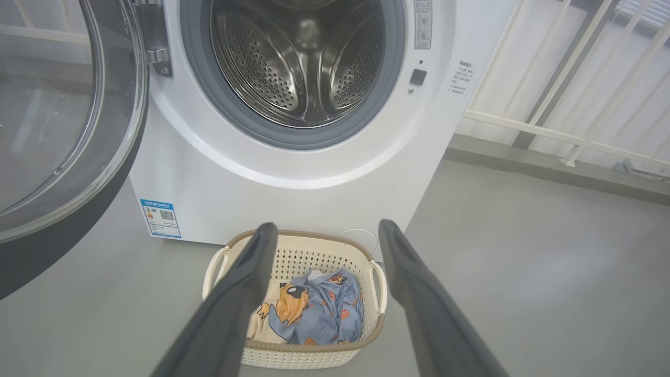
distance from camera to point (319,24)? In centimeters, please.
61.3

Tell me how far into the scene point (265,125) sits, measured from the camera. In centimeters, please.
45.4

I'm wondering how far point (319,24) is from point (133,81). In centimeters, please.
45.0

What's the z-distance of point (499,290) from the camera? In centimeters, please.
65.4

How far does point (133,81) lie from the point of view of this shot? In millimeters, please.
304

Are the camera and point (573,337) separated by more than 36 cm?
yes

